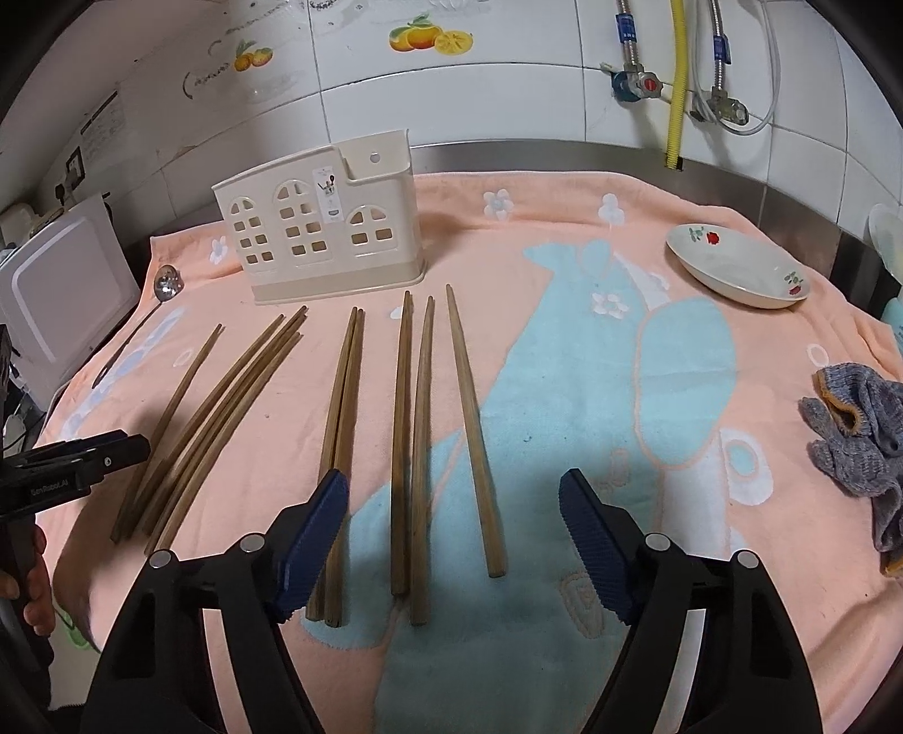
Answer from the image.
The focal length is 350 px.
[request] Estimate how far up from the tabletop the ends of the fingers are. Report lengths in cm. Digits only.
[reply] 3.1
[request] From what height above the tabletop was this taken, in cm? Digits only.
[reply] 14.7
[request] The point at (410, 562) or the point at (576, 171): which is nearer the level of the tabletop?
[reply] point at (410, 562)
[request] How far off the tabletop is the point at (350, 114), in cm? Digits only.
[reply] 17.7
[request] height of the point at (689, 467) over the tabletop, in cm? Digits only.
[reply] 0.0
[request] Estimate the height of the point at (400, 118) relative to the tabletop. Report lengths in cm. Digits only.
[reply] 15.7
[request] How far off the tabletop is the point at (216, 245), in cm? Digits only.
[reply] 4.8
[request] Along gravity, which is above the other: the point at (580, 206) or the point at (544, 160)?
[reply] point at (544, 160)
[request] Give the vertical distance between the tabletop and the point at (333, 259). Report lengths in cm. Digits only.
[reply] 3.8
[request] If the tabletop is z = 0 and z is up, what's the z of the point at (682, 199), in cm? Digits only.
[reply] 6.1
